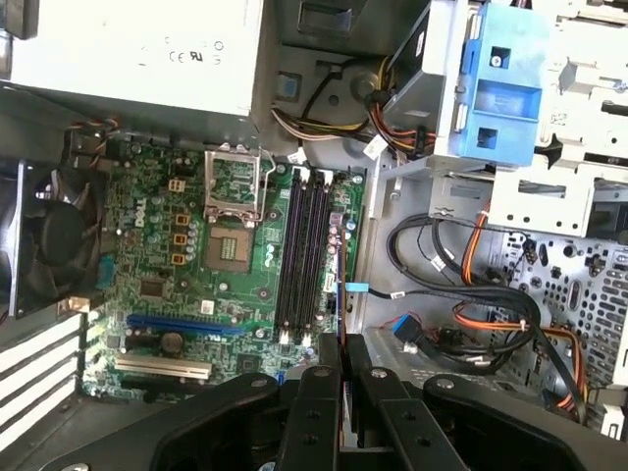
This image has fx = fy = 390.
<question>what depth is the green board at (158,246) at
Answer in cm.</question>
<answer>Looks like 36 cm.</answer>
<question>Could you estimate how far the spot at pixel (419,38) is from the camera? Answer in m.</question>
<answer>Roughly 0.23 m.</answer>
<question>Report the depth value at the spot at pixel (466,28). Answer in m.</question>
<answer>0.21 m.</answer>
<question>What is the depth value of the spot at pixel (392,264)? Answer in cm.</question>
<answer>39 cm from the camera.</answer>
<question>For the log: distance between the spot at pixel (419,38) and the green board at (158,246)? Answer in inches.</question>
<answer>11 in</answer>
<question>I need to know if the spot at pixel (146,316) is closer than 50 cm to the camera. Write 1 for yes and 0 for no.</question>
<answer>1</answer>
